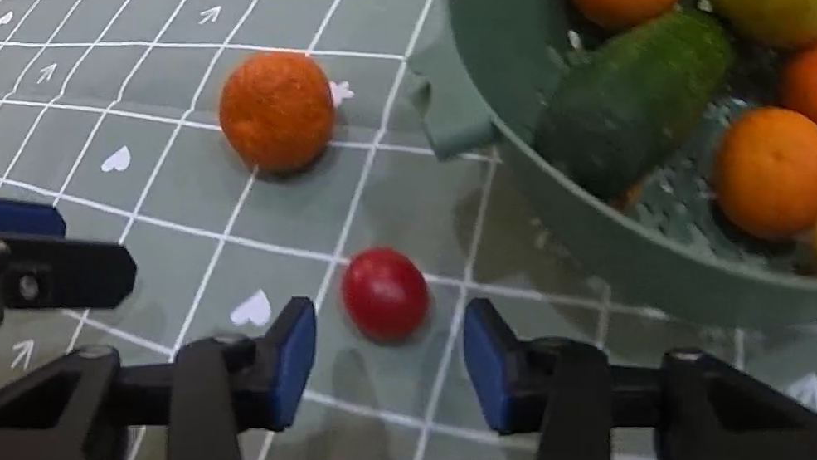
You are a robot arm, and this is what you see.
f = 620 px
I'm about to grab the small red fruit. How wide is it? Use centimeters. 2.7 cm.
closer one? the small red fruit / the cucumber The cucumber.
